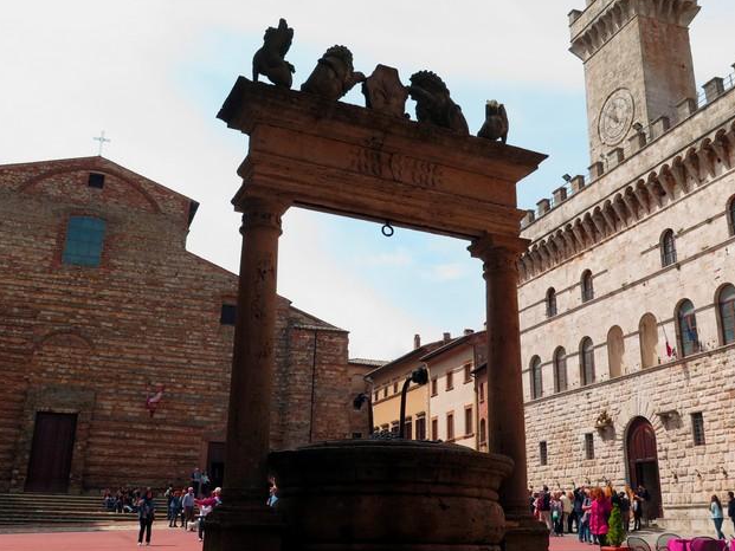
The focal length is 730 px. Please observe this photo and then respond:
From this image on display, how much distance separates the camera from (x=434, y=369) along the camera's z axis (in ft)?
139

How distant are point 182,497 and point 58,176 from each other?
51.7ft

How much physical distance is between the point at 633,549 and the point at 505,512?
18.2 ft

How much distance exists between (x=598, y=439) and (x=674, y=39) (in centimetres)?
1747

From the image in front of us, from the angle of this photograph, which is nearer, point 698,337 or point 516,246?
point 516,246

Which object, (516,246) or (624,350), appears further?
(624,350)

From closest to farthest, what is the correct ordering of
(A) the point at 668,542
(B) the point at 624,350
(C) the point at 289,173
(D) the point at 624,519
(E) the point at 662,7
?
(C) the point at 289,173 < (A) the point at 668,542 < (D) the point at 624,519 < (B) the point at 624,350 < (E) the point at 662,7

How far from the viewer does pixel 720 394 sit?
2156 cm

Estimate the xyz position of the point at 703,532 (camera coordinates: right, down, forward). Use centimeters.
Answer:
(967, 740, 2107)

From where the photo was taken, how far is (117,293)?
31.2 meters

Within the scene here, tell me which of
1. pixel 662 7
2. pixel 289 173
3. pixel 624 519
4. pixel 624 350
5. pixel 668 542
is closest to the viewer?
pixel 289 173

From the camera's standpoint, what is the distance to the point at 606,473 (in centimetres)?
2604

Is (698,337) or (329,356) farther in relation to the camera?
(329,356)

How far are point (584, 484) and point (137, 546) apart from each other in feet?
54.9

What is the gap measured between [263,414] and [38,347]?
25291 mm

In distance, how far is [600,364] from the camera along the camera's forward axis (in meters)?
27.2

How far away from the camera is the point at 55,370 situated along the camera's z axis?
96.5ft

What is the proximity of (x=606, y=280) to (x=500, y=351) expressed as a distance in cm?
2027

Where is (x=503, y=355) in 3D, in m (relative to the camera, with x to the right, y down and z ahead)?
(1.59, 0.93, 8.57)

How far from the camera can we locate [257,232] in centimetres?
758

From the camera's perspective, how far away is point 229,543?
6609mm

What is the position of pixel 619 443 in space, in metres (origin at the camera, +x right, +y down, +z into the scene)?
(8.84, 5.90, 25.66)

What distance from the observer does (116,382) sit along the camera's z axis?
98.7 feet
